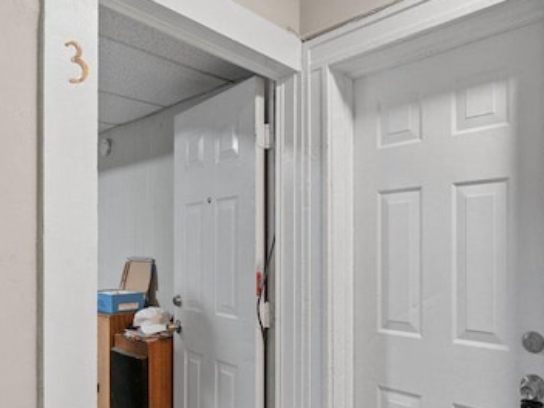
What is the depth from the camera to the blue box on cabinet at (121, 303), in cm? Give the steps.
Edges: (97, 302), (146, 300)
Real span parallel to the image plane ~ 28.9 cm
Span in pixels = sqrt((146 - 97)**2 + (302 - 300)**2) = 49 px
Focal length ~ 450 px
Distance = focal length * real span / span in pixels = 450 * 28.9 / 49 = 265.4 cm
